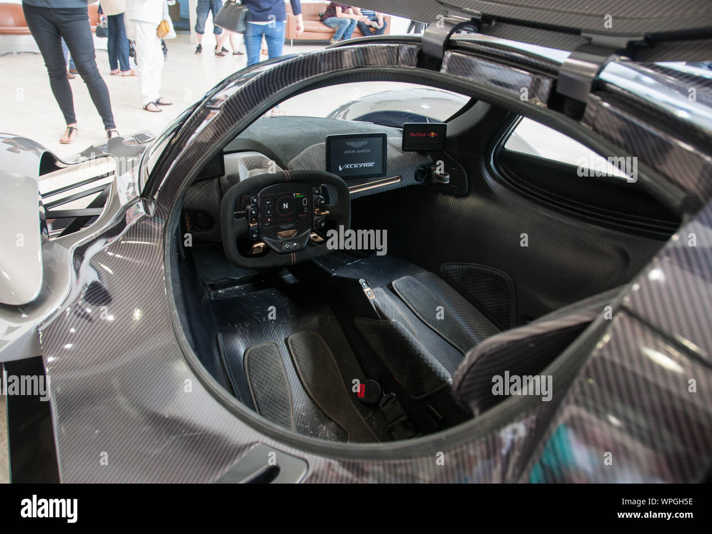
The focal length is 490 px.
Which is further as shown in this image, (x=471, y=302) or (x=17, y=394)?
(x=471, y=302)

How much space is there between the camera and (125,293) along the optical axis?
1.24m

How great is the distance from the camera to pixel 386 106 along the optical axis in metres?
3.49

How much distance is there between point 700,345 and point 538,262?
1536 mm

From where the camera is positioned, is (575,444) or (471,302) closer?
(575,444)

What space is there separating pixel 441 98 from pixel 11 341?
3063 millimetres

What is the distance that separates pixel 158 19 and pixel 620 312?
5.65 metres

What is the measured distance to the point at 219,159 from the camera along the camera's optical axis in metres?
1.88

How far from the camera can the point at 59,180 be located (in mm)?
1987

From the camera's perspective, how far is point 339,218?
2.08 meters

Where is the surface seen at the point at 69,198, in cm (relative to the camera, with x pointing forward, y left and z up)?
(219, 129, 31)

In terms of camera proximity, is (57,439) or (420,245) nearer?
(57,439)

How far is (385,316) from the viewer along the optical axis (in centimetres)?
209

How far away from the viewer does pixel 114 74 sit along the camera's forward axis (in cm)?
753

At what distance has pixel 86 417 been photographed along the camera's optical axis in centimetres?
101

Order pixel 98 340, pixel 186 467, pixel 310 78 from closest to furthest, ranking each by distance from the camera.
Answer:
pixel 186 467
pixel 98 340
pixel 310 78

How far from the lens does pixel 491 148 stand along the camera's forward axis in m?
2.27

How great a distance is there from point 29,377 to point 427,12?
4.48 ft

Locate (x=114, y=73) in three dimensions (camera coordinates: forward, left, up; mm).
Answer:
(7550, 3741, 2995)

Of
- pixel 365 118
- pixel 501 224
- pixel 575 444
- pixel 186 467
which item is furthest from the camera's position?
pixel 365 118

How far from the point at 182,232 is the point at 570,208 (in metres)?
1.59

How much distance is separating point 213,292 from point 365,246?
0.83 meters

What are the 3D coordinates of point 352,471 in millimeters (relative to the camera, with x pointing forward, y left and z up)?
(825, 6, -347)
